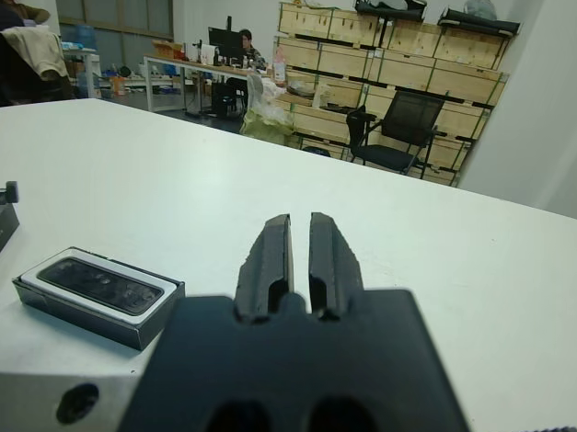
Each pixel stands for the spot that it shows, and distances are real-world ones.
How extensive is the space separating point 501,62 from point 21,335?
324.7cm

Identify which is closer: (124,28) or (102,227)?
(102,227)

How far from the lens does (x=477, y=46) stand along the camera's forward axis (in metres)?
2.40

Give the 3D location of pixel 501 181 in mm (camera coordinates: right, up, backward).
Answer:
(1766, 288, -2204)

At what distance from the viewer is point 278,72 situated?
288.3 centimetres

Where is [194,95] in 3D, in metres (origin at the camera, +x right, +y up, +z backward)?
(-1.293, 1.668, -3.940)

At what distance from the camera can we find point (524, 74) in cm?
199.2

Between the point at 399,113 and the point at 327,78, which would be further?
the point at 327,78

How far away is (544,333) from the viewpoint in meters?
0.24

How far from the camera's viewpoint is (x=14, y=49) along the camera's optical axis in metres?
1.43

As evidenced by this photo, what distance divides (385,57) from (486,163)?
1.25 meters

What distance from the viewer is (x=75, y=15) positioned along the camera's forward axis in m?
3.49

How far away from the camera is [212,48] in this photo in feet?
11.15

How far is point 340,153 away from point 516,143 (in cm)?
142.9

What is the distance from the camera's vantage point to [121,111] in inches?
29.55

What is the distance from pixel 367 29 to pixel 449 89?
96.9cm

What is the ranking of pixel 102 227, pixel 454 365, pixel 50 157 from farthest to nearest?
1. pixel 50 157
2. pixel 102 227
3. pixel 454 365
